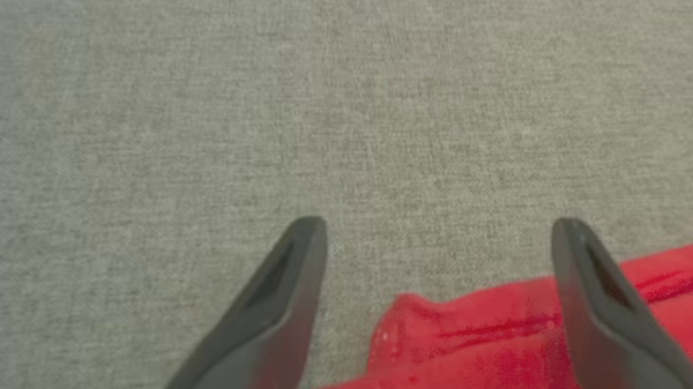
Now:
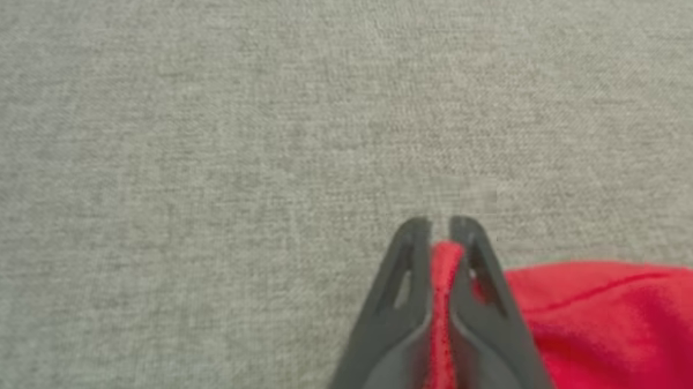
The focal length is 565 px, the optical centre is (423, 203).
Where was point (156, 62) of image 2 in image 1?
[253, 23]
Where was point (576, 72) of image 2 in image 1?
[590, 39]
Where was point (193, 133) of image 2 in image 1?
[288, 81]
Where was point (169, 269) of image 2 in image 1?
[281, 182]
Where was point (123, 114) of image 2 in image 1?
[233, 65]
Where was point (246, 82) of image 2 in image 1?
[325, 41]
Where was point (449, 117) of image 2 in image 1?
[486, 74]
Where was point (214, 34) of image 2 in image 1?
[296, 0]
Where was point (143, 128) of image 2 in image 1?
[250, 77]
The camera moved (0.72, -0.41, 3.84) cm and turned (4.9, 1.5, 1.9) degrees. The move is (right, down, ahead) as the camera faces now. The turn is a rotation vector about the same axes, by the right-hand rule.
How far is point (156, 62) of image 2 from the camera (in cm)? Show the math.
In image 1: (253, 23)
Lens distortion: small
Without the rotation = (253, 23) rotated by (-4.9, -1.5, -1.9) degrees = (236, 80)
Shift in x = 236 - 156 = 80 px
Pixels from centre = 236 - 423 = -187 px
Depth = (focal length * move right - pixels from centre * move ahead) / shift = (565 * 0.72 - (-187) * 3.84) / 80 = (406.8 - (-718.08)) / 80 = 1124.88 / 80 = 14.1 cm
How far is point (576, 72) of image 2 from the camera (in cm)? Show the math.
In image 1: (590, 39)
Lens distortion: small
Without the rotation = (590, 39) rotated by (-4.9, -1.5, -1.9) degrees = (566, 86)
Shift in y = 86 - 72 = 14 px
Pixels from centre = 86 - 203 = -117 px
Depth = (focal length * move down - pixels from centre * move ahead) / shift = (565 * (-0.41) - (-117) * 3.84) / 14 = (-231.65 - (-449.28)) / 14 = 217.63 / 14 = 15.5 cm
